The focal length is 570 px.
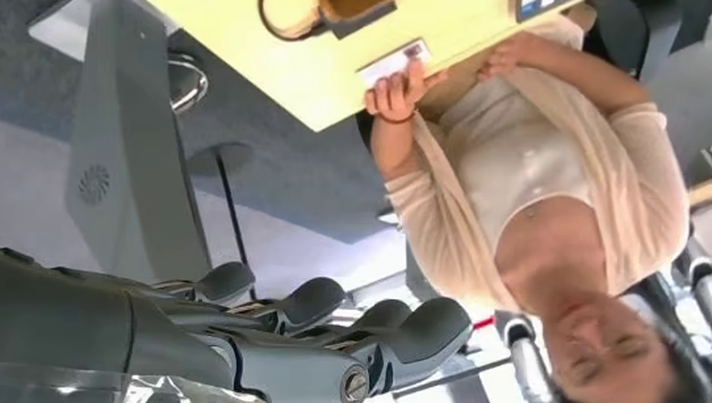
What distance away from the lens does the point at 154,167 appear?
1233mm

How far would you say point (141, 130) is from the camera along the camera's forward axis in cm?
123.2

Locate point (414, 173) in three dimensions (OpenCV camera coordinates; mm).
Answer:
(83, -41, 839)

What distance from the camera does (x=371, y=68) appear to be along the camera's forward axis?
0.667 metres

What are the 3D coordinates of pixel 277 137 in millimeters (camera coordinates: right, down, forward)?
(-329, -268, 2324)

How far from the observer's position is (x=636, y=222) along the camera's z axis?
2.582ft

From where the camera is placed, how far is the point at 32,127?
1720mm

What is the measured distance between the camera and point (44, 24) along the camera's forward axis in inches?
52.84

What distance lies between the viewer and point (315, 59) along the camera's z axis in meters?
0.611

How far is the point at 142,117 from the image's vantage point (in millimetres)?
1257

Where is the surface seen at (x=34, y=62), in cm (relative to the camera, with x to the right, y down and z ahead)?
(-89.2, -38.7, 147.1)

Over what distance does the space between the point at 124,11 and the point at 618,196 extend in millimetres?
1164

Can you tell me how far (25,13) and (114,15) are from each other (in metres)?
0.230

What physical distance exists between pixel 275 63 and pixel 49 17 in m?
1.058

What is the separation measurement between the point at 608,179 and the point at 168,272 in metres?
0.817

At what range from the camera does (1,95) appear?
5.056 ft
